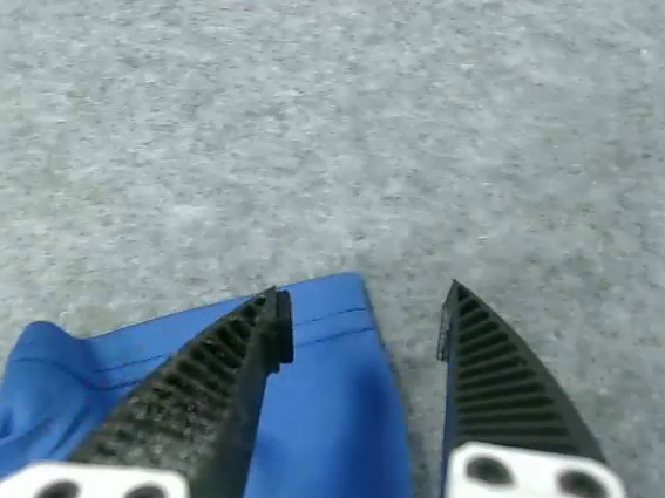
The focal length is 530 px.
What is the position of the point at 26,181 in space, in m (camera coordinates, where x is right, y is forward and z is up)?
(-0.104, 0.181, 0.023)

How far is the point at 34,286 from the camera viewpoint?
169 mm

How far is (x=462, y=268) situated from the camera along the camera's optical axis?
0.17 meters

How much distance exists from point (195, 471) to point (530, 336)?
113 mm

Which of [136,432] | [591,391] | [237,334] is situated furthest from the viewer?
[591,391]

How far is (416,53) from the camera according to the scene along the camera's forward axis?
19.3 cm

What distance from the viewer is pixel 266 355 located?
0.393ft

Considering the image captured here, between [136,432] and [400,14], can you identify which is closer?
[136,432]

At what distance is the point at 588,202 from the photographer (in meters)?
0.17

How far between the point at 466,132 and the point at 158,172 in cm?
10.6

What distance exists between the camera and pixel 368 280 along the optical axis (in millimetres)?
166

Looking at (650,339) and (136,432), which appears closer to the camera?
(136,432)

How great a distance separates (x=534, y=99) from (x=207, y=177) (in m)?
0.12

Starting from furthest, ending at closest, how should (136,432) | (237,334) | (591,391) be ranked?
1. (591,391)
2. (237,334)
3. (136,432)

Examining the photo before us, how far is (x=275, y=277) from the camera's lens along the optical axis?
0.17 m

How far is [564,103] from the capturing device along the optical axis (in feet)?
0.61

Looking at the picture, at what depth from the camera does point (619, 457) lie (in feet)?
0.49

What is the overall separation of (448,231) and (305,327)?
0.181 ft

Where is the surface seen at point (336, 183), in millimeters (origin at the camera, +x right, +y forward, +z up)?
(1, 177, 22)

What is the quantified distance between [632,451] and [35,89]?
225 mm

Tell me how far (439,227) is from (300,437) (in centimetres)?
7.6

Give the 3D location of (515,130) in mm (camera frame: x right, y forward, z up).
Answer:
(63, 182, 41)

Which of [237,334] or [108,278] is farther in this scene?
[108,278]
